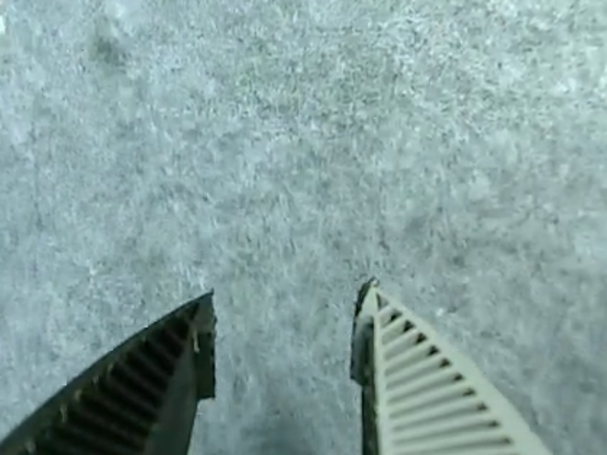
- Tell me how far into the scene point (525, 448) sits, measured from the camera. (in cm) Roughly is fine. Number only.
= 9
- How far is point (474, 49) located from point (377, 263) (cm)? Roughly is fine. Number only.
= 6
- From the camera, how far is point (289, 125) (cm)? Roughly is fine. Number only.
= 16
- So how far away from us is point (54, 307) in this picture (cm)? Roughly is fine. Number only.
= 16
